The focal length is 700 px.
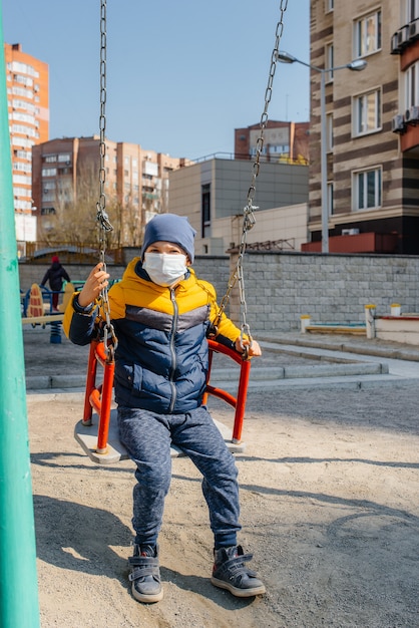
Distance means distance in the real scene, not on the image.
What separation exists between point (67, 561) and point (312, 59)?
32.6 m

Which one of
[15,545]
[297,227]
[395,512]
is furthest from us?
[297,227]

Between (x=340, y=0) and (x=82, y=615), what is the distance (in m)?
31.1

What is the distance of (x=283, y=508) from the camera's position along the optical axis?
12.7 feet

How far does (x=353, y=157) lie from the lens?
28.8m

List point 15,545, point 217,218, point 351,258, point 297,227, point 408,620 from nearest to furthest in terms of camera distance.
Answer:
point 15,545, point 408,620, point 351,258, point 297,227, point 217,218

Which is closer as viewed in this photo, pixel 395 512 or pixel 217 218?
pixel 395 512

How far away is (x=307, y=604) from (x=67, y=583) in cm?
97

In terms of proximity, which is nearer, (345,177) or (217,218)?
(345,177)

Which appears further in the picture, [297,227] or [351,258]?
[297,227]

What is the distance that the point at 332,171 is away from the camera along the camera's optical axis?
31.0 meters

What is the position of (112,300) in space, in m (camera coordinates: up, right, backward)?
(0.06, -0.46, -3.33)

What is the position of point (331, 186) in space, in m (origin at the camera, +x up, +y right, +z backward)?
(5.66, 5.39, -30.77)

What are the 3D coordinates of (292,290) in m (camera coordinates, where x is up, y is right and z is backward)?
(0.64, 2.24, -18.83)

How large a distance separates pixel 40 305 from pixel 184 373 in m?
12.2

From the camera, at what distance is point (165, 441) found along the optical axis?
306 centimetres

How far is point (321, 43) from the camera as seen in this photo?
31.9 meters

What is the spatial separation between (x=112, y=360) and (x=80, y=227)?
51732mm

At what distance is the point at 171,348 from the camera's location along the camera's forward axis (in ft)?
10.6

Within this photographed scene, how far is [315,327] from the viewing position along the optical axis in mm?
17078

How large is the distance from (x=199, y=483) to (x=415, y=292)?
17.3 m

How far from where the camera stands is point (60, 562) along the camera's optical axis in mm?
3066

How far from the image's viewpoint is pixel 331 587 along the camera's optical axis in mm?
2871
